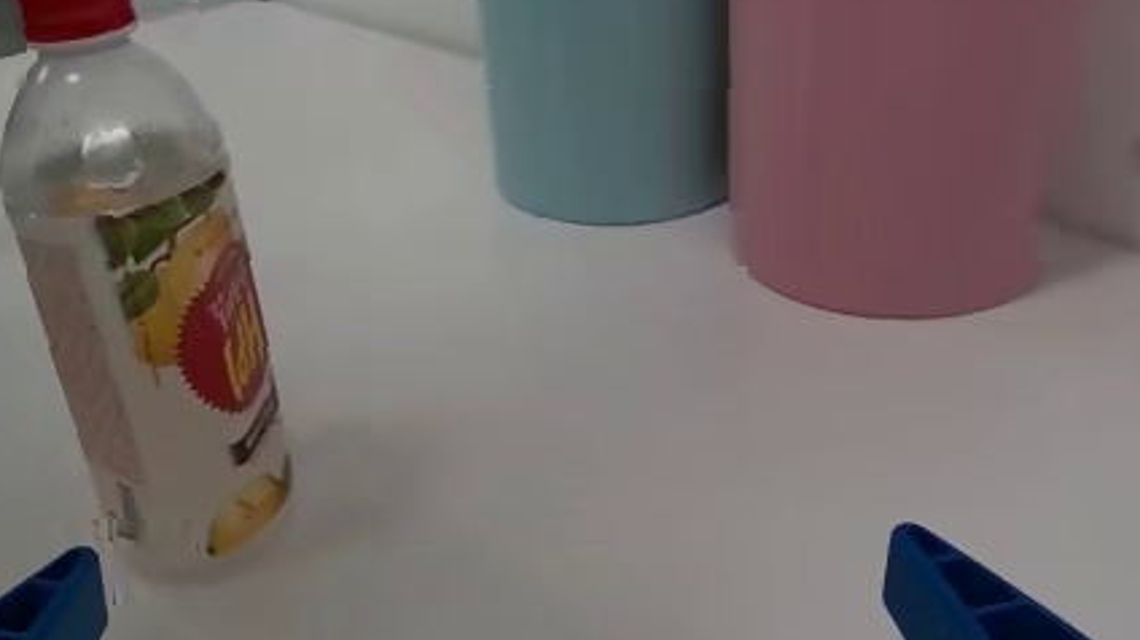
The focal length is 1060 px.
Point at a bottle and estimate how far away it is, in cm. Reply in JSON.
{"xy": [125, 221], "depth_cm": 30.0}
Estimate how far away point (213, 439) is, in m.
0.342
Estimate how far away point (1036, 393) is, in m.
0.422
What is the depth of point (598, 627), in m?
0.333
